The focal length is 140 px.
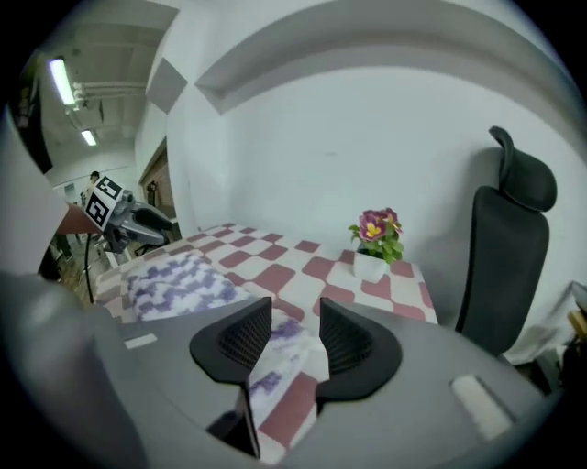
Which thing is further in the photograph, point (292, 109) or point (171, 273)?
point (292, 109)

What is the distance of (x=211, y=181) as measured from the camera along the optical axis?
622mm

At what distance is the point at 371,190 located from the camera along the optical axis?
0.367m

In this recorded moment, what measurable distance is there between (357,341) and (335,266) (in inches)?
11.06

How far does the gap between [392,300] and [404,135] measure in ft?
1.356

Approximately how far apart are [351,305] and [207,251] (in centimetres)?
44.3

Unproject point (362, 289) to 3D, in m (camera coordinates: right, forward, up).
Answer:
(0.140, 0.254, -0.121)

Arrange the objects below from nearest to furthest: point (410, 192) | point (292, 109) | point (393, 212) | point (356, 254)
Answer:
point (393, 212) < point (356, 254) < point (410, 192) < point (292, 109)

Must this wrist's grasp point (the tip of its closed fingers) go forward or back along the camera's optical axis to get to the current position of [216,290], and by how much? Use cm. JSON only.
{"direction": "forward", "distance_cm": 11.4}

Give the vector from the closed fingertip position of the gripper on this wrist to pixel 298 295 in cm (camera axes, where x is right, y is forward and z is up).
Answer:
(1.5, 14.4, -7.1)

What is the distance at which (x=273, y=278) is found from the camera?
11.73 inches

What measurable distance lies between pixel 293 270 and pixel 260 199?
15.04 inches

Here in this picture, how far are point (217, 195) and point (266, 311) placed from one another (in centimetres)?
73.4

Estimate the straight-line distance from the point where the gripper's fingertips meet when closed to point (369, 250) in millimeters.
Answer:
218

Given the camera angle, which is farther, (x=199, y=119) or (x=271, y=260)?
(x=199, y=119)

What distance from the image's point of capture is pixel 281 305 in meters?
0.228

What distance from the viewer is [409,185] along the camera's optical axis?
0.307 metres

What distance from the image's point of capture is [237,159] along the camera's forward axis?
586 millimetres

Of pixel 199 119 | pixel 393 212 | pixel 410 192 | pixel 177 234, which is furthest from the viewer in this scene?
pixel 177 234

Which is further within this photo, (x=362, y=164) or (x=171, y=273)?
(x=362, y=164)

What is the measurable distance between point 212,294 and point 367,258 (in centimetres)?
30.1

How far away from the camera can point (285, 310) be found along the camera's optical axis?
0.219m

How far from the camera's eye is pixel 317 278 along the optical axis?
295 mm

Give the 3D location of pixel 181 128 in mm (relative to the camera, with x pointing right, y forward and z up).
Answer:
(-544, 456, 493)

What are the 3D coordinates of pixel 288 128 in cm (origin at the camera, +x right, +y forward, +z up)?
(-2.1, 42.1, 36.3)

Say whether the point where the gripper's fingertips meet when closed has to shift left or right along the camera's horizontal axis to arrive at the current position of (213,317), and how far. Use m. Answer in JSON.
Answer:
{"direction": "left", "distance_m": 0.039}

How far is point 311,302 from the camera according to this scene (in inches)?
9.17
